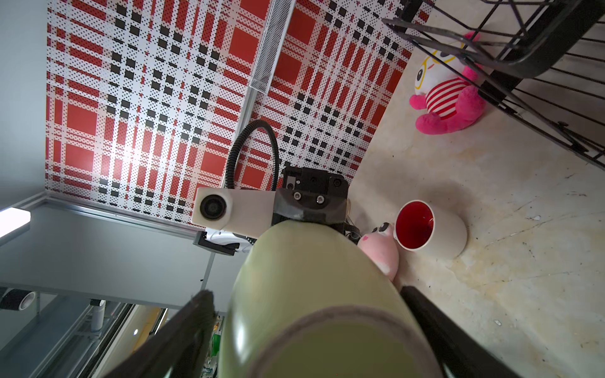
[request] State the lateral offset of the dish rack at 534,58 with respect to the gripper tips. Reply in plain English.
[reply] For the fingers to line up with the dish rack at 534,58, the hand should shift 0.126m to the right.
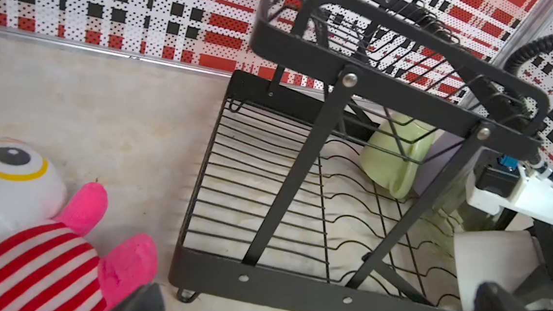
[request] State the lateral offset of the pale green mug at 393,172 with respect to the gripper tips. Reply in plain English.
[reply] For the fingers to line up with the pale green mug at 393,172, the hand should shift 0.112m to the right.
